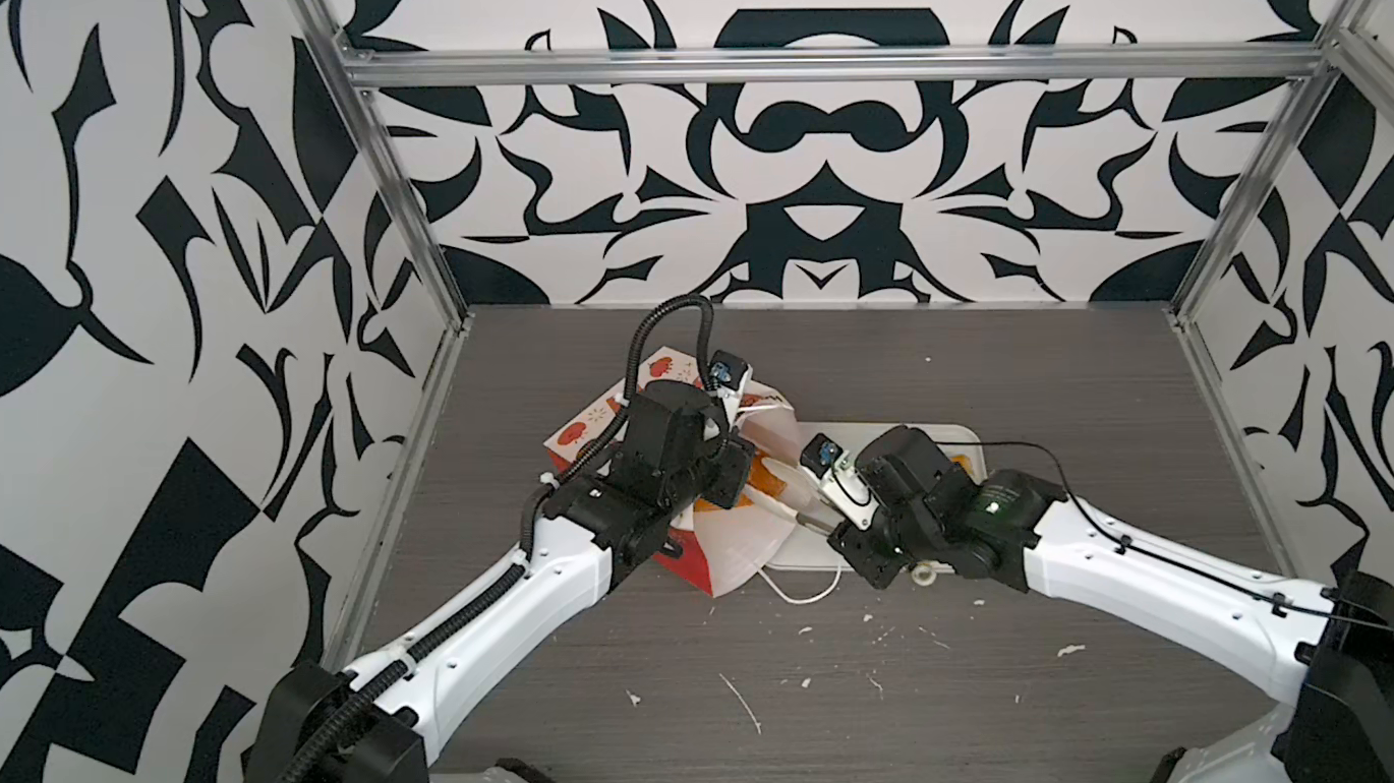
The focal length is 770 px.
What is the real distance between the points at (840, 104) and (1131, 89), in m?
0.376
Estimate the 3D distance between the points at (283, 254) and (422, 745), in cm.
66.1
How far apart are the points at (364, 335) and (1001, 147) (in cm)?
90.1
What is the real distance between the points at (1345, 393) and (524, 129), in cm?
109.0
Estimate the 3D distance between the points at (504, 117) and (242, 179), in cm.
32.5
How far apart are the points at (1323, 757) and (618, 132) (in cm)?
98.3
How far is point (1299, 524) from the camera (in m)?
1.022
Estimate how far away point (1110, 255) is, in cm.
120.1
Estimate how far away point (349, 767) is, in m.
0.401
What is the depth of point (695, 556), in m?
0.813
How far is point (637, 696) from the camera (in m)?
0.855
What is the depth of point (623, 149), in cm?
106.7
